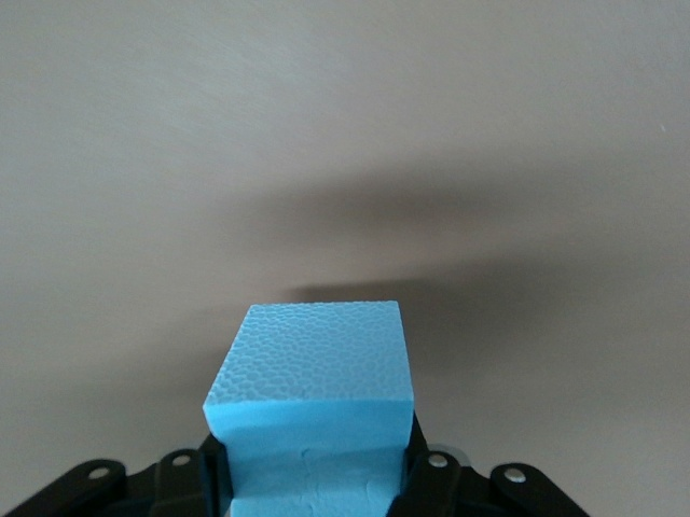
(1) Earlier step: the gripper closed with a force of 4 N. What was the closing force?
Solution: The gripper closed with a force of 4 N.
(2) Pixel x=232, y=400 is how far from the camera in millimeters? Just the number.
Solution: 119
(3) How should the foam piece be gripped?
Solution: Gently, without crushing it.
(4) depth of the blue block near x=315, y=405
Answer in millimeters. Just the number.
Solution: 119
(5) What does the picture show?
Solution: A light blue foam-like block with a bumpy top sits between the black fingers of a gripper, in front of a plain grey surface with soft shadows.
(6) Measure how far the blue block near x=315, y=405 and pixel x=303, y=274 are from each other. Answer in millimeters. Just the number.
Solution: 97
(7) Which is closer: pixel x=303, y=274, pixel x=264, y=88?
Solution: pixel x=264, y=88
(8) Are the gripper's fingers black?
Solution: Yes, the gripper's fingers are black.
